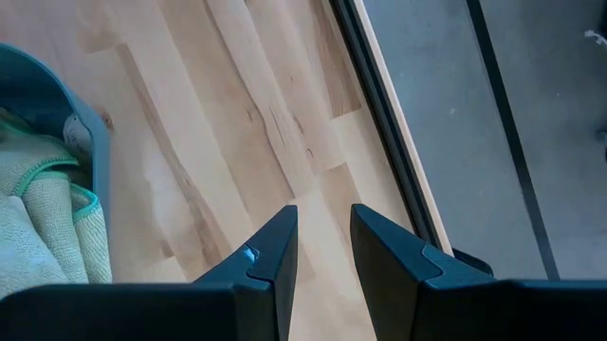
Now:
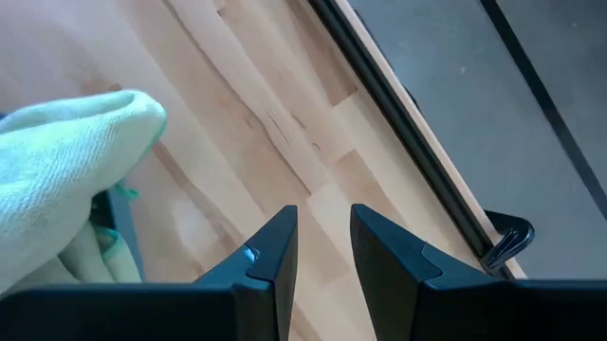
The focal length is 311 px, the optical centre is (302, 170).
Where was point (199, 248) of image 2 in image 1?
[172, 228]
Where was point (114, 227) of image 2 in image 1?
[92, 189]
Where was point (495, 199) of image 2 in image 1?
[456, 239]
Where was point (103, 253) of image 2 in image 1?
[75, 212]
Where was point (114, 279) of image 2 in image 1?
[80, 243]
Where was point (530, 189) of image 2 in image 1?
[489, 237]
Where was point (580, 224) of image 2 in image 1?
[526, 278]
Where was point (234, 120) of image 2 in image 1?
[236, 109]
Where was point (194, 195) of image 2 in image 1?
[179, 174]
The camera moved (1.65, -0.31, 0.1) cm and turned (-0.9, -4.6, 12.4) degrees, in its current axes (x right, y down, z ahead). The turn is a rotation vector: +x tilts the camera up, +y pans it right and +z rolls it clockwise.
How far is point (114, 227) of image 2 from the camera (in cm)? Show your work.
Same point in image 1: (92, 189)
Lens distortion: small
Corrected for the turn = (92, 189) rotated by (0.9, 4.6, -12.4) degrees = (135, 223)
Disparity in x = 135 - 114 = 21 px
Pixels from centre = 135 - 302 = -167 px
Depth = (focal length × move right - pixels from centre × move ahead) / disparity = (311 × 1.65 - (-167) × 0.1) / 21 = (513.15 - (-16.7)) / 21 = 529.85 / 21 = 25.2 cm
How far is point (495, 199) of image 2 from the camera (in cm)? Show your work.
Same point in image 1: (456, 239)
Lens distortion: small
Corrected for the turn = (456, 239) rotated by (0.9, 4.6, -12.4) degrees = (499, 198)
Disparity in x = 499 - 495 = 4 px, too small to triangulate
Depth ≈ 141.8 cm
